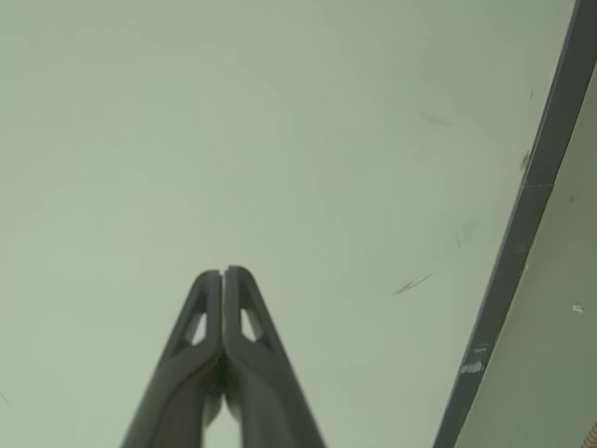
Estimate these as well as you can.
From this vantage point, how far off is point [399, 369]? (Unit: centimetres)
About 82.7 centimeters
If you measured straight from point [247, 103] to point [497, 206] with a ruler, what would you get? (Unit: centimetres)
About 36.8 centimeters
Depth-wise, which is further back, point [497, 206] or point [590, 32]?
Point [497, 206]
